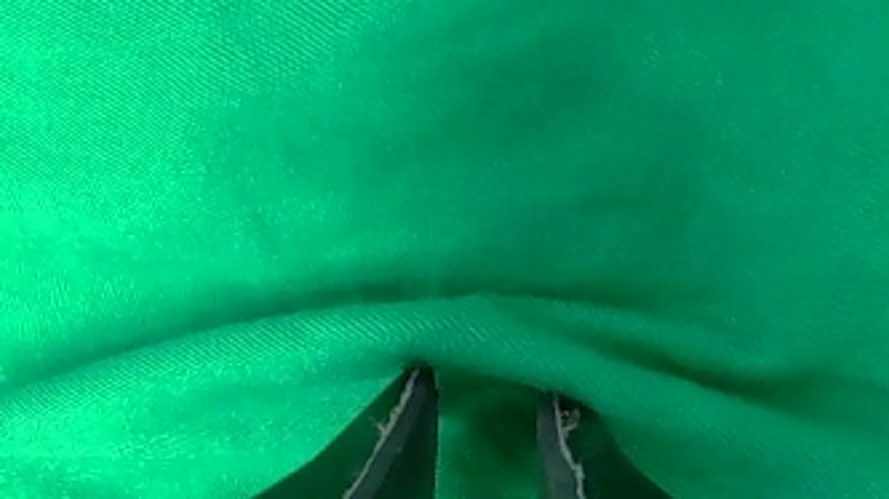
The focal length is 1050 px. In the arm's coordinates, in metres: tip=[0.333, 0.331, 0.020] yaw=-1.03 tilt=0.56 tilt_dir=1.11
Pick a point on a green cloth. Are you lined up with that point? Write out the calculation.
Green cloth: pixel (815, 49)
Where the gripper would land: (490, 393)
Error right in the picture ≈ 0.040 m
Error up in the picture ≈ 0.051 m
Picture right, in the arm's axes = (cos(yaw), sin(yaw)) = (cos(-1.03), sin(-1.03)) = (0.515, -0.857)
Picture up, in the arm's axes = (-sin(yaw), cos(yaw)) = (0.857, 0.515)
Move = error right × picture right + error up × picture up = 0.040 × (0.515, -0.857) + 0.051 × (0.857, 0.515) = (0.064, -0.008) m
New position = tip + move = (0.333, 0.331) + (0.064, -0.008) = (0.397, 0.323) m
Distance to move = √(0.064² + (-0.008)²) = 0.064 m
Lined up (within 0.02 m)? 0.064 ≥ 0.02, so no
